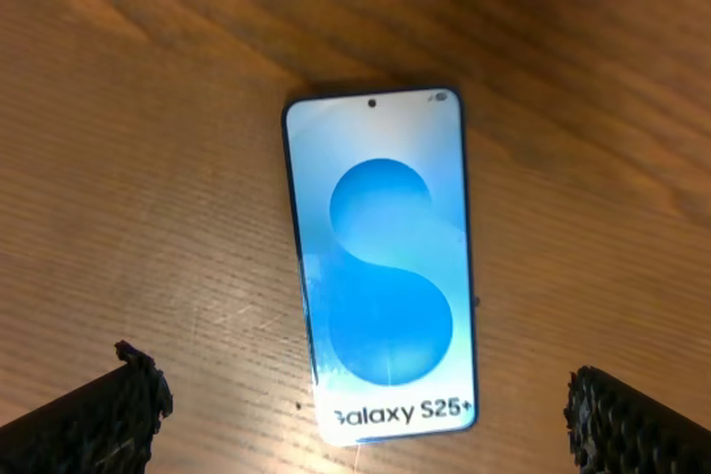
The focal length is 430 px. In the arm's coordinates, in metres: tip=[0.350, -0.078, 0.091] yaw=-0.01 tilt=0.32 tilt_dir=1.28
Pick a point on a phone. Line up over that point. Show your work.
Phone: at (373, 144)
Spot straight below the gripper: (348, 284)
Error right in the image: about 0.010 m
Error up in the image: about 0.059 m
Image right, in the arm's axes = (cos(yaw), sin(yaw)) = (cos(-0.01), sin(-0.01)) = (1.000, -0.010)
Image up, in the arm's axes = (-sin(yaw), cos(yaw)) = (0.010, 1.000)
Move = error right * image right + error up * image up = 0.010 * (1.000, -0.010) + 0.059 * (0.010, 1.000) = (0.011, 0.059) m
New position = tip + move = (0.350, -0.078) + (0.011, 0.059) = (0.361, -0.019) m
Distance to move = sqrt(0.011^2 + 0.059^2) = 0.060 m
Lined up before the move (within 0.02 m)? 0.060 >= 0.02, so no
